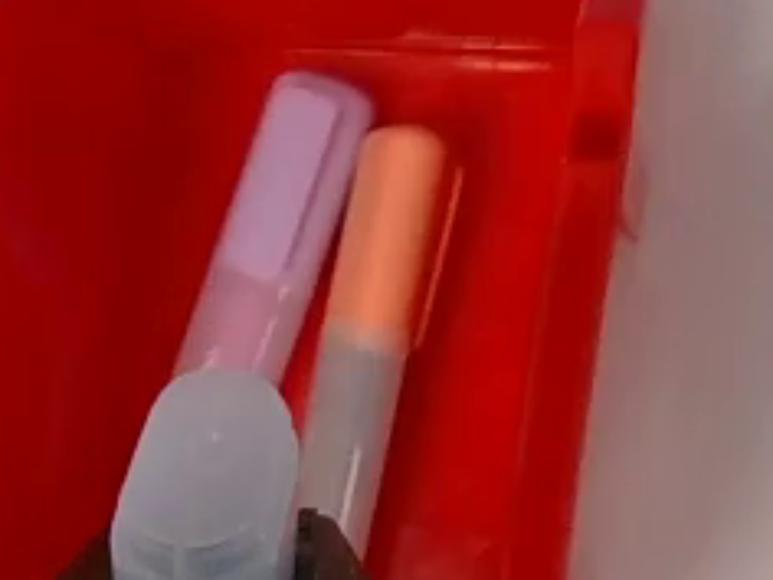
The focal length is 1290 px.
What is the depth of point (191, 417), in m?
0.12
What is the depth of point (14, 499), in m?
0.25
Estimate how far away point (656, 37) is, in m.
0.26
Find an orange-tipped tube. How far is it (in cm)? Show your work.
Location: (404, 194)
Opposite edges: (324, 325), (407, 344)
Span in pixels = sqrt((407 - 324)**2 + (344 - 325)**2) = 85 px
True span ~ 1.7 cm
Distance = focal length * true span / span in pixels = 1290 * 1.7 / 85 = 25.8 cm
